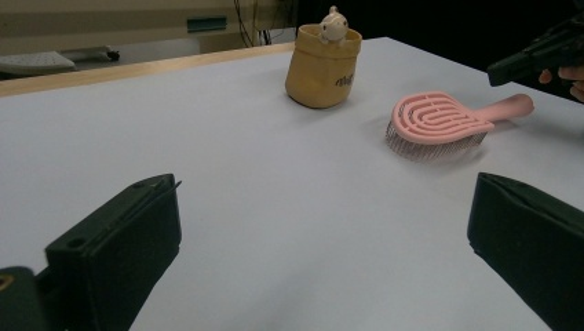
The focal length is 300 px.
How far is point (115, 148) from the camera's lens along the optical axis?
9.90 inches

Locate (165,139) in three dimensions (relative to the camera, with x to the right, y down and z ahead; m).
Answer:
(-0.114, -0.023, 0.270)

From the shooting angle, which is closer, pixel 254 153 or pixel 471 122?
pixel 254 153

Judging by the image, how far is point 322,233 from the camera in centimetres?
20.7

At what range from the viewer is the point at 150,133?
0.276m

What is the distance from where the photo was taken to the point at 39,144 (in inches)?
9.60

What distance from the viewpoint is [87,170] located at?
0.227 m

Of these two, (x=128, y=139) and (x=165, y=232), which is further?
(x=128, y=139)

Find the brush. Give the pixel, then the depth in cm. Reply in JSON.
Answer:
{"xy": [437, 120], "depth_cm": 29.8}

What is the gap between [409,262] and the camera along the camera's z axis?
0.643 ft

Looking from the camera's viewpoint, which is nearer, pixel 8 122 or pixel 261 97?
pixel 8 122

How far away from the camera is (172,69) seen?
39.9cm

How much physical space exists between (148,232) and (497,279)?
21.6 centimetres

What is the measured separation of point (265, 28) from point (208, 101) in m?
1.519

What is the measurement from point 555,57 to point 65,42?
147.0 centimetres

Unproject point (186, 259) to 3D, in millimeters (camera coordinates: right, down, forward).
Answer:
(-63, 56, 177)

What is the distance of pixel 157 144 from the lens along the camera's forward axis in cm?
26.3
